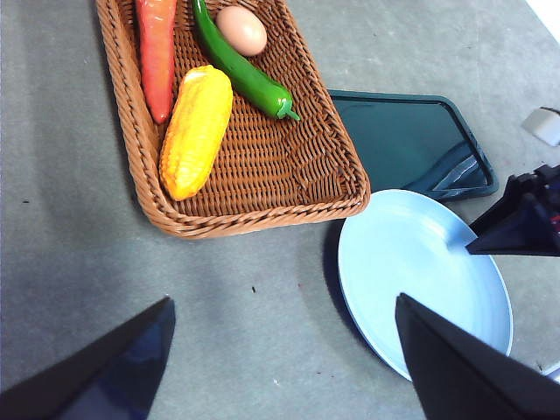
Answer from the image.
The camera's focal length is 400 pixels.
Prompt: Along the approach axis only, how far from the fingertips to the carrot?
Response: Approx. 27.4 centimetres

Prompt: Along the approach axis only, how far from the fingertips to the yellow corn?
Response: Approx. 21.3 centimetres

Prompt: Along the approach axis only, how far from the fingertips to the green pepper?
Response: Approx. 32.1 centimetres

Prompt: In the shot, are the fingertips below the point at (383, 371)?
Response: No

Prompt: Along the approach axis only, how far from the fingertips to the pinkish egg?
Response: Approx. 35.3 centimetres

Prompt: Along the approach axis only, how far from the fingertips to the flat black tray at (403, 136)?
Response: Approx. 41.1 centimetres

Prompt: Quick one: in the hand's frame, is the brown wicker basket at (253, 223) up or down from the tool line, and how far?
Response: 4.0 centimetres down

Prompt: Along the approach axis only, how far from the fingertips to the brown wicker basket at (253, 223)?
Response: Approx. 16.5 centimetres

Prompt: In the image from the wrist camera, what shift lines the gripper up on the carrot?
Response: 11.5 centimetres left / 7.9 centimetres up

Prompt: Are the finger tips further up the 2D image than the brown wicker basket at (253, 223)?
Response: No

